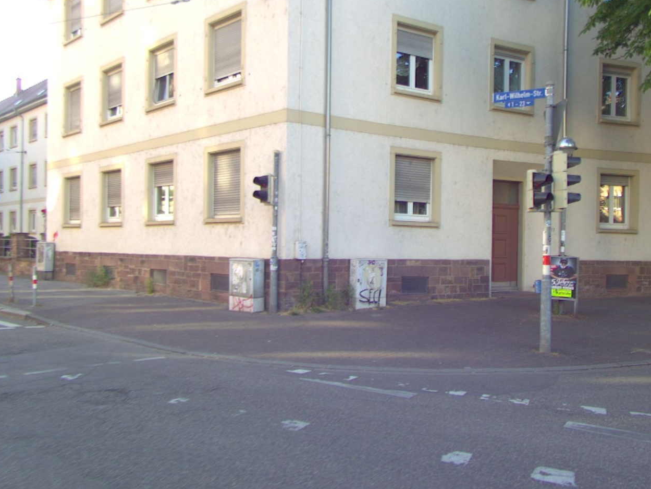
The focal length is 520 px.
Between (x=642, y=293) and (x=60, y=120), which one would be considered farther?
(x=60, y=120)

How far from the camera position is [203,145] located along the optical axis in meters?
12.6

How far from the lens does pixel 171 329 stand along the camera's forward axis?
9.47m

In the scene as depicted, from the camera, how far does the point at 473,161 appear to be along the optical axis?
43.4 feet

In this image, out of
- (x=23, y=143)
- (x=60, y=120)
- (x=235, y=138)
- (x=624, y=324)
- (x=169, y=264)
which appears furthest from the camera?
(x=23, y=143)

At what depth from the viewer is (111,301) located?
12441 millimetres

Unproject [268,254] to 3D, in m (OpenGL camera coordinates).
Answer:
(-1.23, -0.20, -11.17)

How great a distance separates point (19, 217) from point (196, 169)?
2978 centimetres

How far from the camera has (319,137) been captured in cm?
1115

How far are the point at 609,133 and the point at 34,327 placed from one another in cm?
1523

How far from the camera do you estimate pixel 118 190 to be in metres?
15.6

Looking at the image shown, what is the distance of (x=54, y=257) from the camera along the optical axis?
18096 millimetres

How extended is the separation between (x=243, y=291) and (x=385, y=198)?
3.88 meters

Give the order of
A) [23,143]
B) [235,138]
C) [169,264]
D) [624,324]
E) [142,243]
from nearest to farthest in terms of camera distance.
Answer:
[624,324] → [235,138] → [169,264] → [142,243] → [23,143]

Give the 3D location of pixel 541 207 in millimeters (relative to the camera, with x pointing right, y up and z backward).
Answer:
(3395, 562, -8159)

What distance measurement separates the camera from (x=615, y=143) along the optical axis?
48.9 feet

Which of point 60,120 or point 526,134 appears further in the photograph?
point 60,120

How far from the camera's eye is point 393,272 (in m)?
12.2

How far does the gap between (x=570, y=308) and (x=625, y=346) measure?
3332 millimetres

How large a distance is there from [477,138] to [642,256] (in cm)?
643

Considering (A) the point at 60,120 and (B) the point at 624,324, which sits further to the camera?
(A) the point at 60,120

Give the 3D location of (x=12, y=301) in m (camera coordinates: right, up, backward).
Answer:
(-7.78, -1.37, -12.79)

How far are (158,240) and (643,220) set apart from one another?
13837mm
